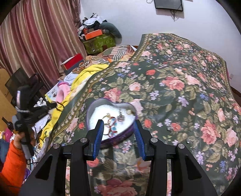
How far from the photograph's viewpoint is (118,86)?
0.266 m

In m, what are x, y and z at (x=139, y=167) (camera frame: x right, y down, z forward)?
(0.037, 0.116, 0.127)

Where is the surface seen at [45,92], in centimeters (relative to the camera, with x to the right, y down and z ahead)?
(-127.7, -12.5, 129.9)

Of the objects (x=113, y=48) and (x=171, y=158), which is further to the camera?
(x=113, y=48)

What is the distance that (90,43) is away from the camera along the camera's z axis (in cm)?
135.8

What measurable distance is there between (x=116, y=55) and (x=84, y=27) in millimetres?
1101

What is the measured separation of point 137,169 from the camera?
12.4 cm

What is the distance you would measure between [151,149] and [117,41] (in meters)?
1.918

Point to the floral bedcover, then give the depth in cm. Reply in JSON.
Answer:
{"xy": [173, 84], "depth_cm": 20.4}

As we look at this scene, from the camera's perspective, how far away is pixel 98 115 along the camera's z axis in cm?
18.6

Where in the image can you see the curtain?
(37, 45)

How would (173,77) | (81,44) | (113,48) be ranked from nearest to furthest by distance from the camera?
(173,77) → (113,48) → (81,44)

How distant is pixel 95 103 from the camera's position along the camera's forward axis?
20.1cm

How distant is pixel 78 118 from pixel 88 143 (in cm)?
18.2

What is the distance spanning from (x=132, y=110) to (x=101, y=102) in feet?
0.230

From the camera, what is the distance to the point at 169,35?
522 mm

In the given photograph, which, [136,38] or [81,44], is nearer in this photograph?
[136,38]

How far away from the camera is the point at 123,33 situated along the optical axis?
1.376 metres

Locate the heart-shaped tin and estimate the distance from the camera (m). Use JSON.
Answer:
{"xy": [96, 105], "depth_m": 0.202}

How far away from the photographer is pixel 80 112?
25.6 cm
